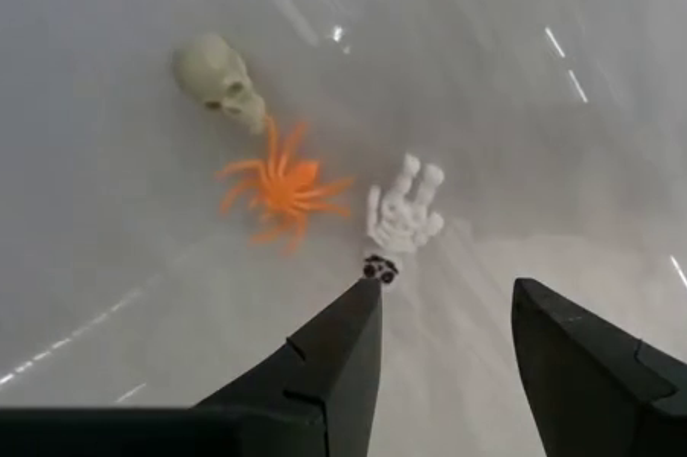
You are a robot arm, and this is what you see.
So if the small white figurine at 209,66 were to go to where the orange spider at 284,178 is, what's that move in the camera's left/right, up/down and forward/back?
Right: 0.02 meters; down: 0.03 meters; forward: 0.01 meters.
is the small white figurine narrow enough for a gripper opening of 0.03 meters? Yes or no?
Yes.
